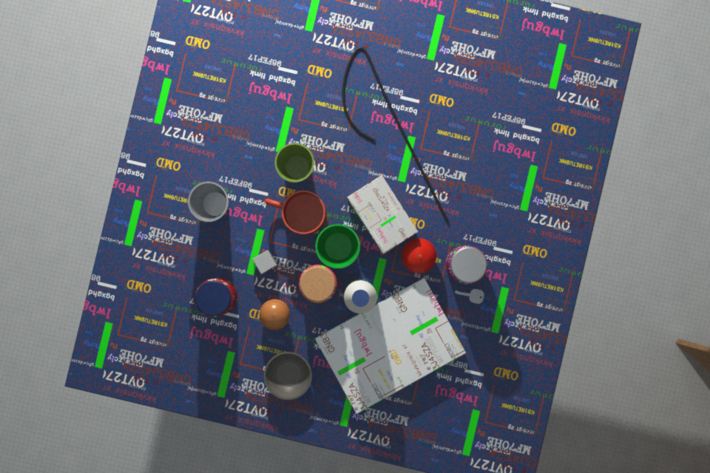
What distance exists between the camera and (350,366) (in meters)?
2.170

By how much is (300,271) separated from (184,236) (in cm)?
22.7

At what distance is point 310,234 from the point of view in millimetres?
2202

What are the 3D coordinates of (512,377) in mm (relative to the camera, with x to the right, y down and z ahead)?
(294, 264, 2198)

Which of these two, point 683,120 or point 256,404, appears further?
point 683,120

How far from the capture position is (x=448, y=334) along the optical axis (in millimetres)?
2171

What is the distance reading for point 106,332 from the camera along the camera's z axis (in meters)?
2.199

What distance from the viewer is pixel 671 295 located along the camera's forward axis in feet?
10.333

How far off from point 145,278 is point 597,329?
142.0 cm

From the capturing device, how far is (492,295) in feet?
7.220

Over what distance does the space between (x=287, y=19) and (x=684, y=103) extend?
138.9cm

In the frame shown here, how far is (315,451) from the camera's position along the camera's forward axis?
314.3cm

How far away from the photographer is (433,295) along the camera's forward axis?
2.172m

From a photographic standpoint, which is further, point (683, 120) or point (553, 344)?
point (683, 120)

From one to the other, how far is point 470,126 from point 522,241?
0.779 feet

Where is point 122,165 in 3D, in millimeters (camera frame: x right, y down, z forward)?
(-437, -133, 2204)

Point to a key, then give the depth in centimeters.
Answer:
(473, 295), 219.7 centimeters

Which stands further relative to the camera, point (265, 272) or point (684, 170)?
point (684, 170)
